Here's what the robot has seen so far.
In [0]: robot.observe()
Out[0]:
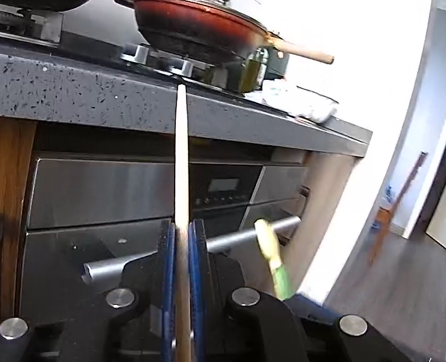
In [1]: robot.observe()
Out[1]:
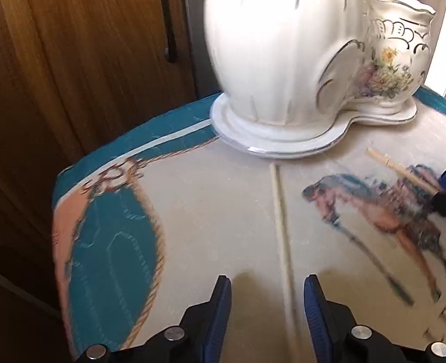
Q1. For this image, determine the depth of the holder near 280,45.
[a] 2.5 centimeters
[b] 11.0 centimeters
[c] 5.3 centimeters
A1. [b]

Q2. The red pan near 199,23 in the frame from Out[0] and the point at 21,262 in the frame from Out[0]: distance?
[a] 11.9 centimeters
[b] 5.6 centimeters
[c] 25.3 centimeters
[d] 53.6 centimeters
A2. [d]

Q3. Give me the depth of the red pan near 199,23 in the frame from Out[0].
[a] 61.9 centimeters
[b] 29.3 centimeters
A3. [a]

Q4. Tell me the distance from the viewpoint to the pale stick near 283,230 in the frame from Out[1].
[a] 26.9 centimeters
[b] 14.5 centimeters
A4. [b]

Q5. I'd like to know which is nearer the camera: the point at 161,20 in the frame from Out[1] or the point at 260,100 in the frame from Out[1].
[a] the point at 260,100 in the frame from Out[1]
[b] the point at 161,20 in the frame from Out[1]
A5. [a]

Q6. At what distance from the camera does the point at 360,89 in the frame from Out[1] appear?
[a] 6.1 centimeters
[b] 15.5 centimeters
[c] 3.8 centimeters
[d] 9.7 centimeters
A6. [b]

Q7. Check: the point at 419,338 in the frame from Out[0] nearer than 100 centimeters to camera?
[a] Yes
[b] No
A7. [b]

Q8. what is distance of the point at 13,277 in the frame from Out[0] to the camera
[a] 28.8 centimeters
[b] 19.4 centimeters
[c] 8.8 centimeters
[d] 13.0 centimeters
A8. [a]

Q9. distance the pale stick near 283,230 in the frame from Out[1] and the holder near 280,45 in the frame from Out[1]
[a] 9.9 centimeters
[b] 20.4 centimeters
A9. [a]

